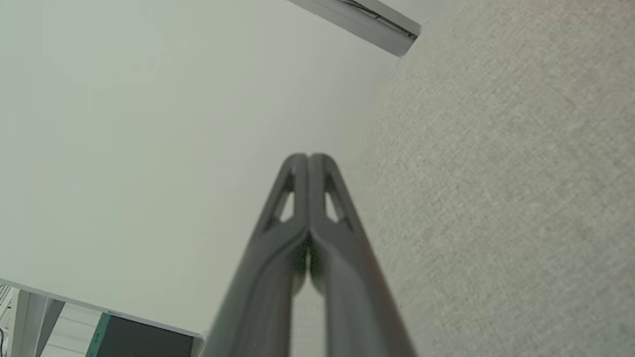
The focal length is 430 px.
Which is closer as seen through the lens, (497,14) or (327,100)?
(497,14)

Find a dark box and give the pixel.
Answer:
[141, 356]

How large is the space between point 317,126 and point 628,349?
672mm

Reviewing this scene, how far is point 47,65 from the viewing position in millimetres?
703

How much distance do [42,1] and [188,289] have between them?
2.462 feet

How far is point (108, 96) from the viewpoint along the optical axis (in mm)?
742

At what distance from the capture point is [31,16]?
0.647 m

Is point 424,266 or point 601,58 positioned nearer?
point 601,58

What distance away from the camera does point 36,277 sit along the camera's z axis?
1079 millimetres

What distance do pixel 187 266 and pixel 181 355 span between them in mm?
1454

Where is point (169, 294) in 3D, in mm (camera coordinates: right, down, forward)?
(-390, 302, 1136)

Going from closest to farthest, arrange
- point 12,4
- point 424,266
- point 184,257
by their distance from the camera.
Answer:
1. point 424,266
2. point 12,4
3. point 184,257

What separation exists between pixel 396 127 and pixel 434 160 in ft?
0.259

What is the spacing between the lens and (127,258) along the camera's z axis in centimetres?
103.6

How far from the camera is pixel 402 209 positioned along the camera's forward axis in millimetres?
285

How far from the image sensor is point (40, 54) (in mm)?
690

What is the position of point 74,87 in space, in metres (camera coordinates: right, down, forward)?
(-0.428, -0.160, 0.730)

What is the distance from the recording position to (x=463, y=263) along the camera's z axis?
0.219 metres
